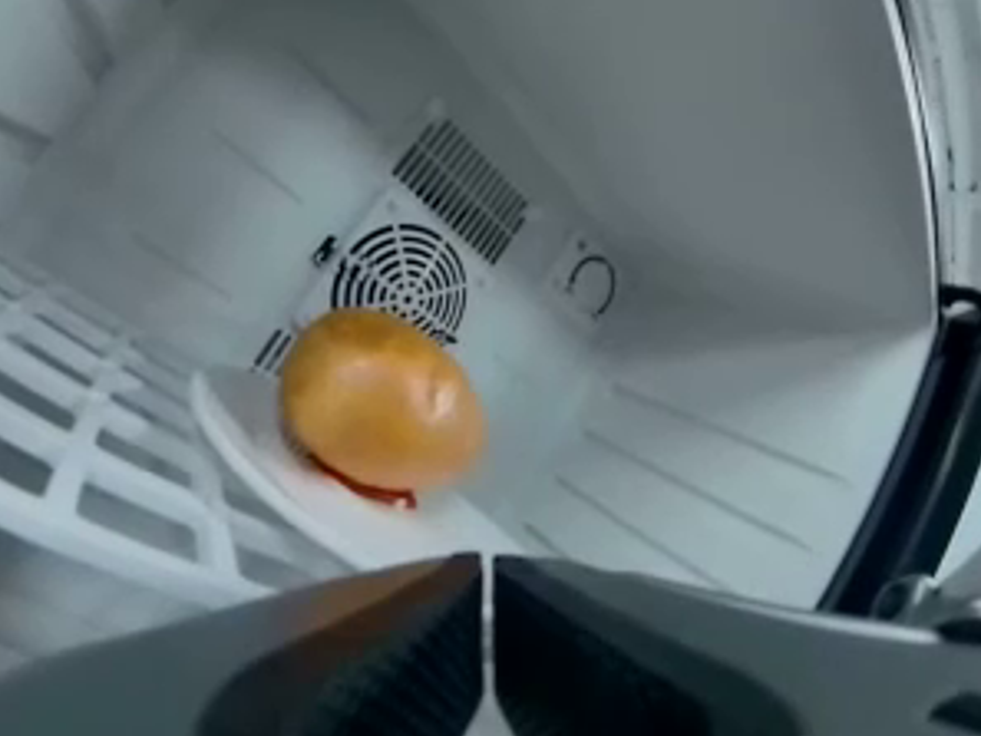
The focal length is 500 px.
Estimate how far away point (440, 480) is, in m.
0.176
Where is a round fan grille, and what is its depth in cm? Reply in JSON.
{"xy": [404, 268], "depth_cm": 27.2}
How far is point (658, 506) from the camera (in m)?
0.287
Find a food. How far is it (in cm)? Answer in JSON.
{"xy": [381, 404], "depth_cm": 15.5}
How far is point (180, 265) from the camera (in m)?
0.212
